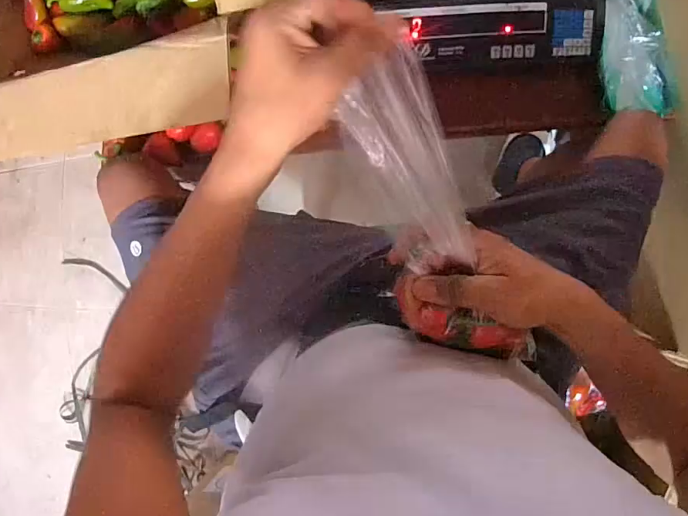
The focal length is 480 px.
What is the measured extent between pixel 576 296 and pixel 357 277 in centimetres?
24.1

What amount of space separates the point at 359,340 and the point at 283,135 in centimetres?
19.3

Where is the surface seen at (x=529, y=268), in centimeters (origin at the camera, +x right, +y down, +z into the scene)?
(14.0, 1.2, 34.4)

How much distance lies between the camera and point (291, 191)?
109.3 cm

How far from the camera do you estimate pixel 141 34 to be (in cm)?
49.3

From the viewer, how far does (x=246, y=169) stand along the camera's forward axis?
28.0cm

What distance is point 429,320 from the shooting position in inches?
14.25

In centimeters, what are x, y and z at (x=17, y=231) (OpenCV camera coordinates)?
(-97.4, -3.4, 117.9)

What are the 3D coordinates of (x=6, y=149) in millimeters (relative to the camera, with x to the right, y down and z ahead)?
(-369, -100, 413)

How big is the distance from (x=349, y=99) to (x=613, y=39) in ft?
1.49

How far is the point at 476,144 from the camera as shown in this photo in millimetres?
960

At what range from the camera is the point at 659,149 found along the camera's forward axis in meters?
0.47

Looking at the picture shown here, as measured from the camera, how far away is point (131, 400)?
1.014 feet

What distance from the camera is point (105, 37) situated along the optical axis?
1.566ft

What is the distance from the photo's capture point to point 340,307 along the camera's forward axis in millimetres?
503
